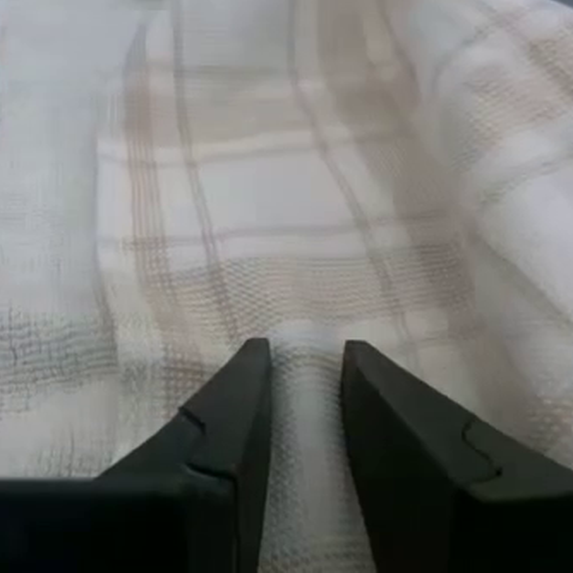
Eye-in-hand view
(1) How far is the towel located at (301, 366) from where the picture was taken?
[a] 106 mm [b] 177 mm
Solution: a
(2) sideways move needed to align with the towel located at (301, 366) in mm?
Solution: 2 mm left
